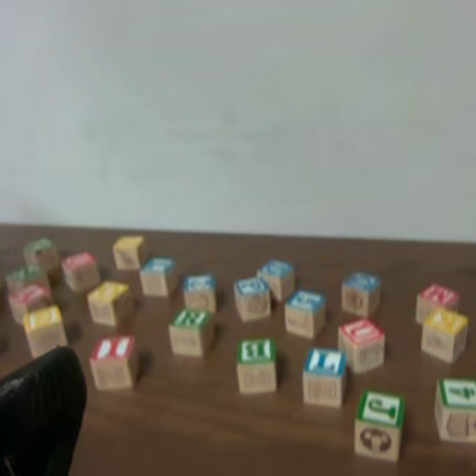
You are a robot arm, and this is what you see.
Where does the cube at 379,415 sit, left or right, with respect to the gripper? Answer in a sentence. To grasp the cube at 379,415, the jaws have to slide right.
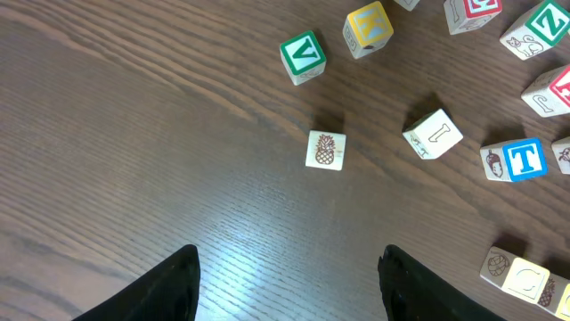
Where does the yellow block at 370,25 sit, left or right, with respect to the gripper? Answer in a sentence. To grasp the yellow block at 370,25, the jaws have to slide right.
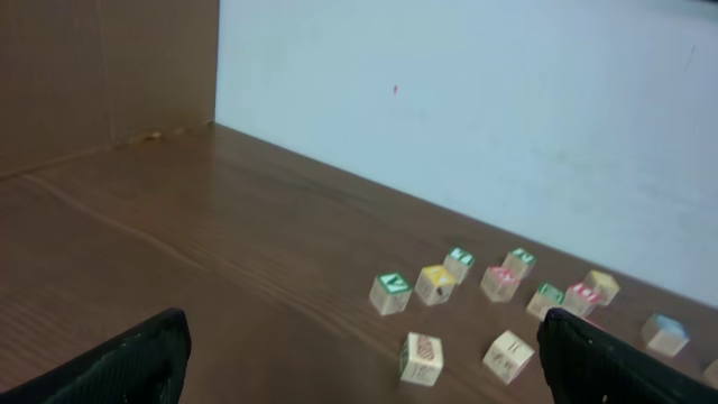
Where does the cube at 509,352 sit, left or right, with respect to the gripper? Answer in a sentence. To grasp the cube at 509,352, the jaws have to slide right.
